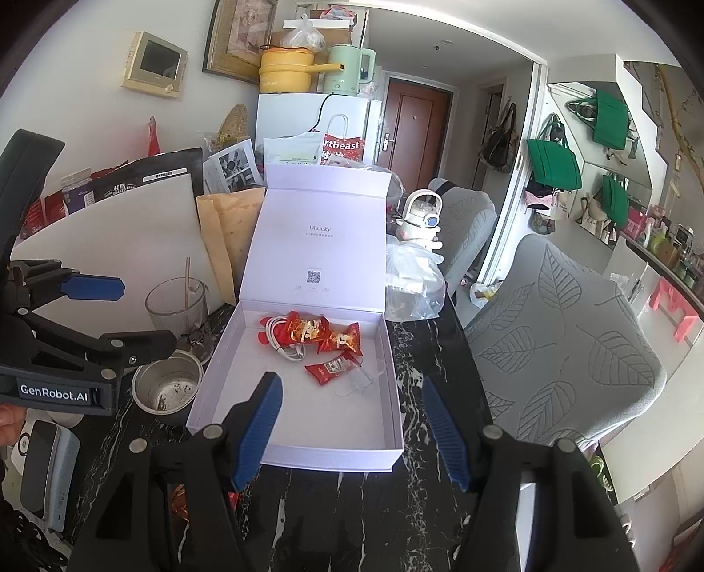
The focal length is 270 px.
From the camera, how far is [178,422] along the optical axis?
0.239 metres

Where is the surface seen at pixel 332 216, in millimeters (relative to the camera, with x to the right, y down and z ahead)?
(-34, -120, 462)

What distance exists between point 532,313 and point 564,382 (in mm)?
163

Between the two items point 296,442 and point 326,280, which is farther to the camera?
point 326,280

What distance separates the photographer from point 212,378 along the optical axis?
0.282 metres

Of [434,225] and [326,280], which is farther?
[434,225]

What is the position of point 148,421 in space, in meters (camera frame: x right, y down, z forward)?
(-0.261, 0.167, 0.244)

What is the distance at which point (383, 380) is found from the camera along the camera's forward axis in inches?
13.55

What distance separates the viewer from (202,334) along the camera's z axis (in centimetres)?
31.6

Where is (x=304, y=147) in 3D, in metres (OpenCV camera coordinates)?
(-0.138, -0.410, 0.726)

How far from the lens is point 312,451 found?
0.220 m

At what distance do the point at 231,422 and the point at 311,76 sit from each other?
126.1 cm

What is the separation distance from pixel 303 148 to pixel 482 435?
0.820 metres

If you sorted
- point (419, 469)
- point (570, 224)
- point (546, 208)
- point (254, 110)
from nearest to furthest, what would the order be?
point (419, 469)
point (254, 110)
point (546, 208)
point (570, 224)

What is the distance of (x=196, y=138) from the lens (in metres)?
0.670

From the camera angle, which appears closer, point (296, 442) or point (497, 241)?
point (296, 442)

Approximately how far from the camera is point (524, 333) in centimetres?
45.5

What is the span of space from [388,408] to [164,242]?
390mm

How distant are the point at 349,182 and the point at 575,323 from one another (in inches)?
19.11

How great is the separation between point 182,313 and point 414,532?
1.167ft

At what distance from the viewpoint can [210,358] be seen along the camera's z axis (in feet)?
1.148

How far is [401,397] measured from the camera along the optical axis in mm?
348

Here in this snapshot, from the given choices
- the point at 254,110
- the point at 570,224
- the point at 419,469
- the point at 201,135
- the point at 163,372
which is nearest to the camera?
the point at 419,469
